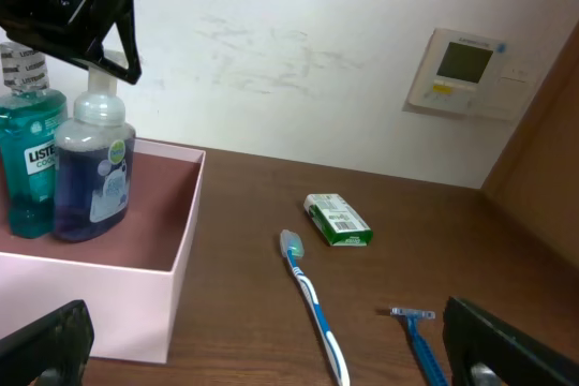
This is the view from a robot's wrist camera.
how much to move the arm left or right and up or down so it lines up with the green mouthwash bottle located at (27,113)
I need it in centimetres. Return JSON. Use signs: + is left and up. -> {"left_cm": 19.2, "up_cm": 1.2}
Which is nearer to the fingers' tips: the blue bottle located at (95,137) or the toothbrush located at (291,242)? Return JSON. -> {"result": "blue bottle"}
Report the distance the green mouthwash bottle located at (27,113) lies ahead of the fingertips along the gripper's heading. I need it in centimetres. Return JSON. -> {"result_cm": 21.3}
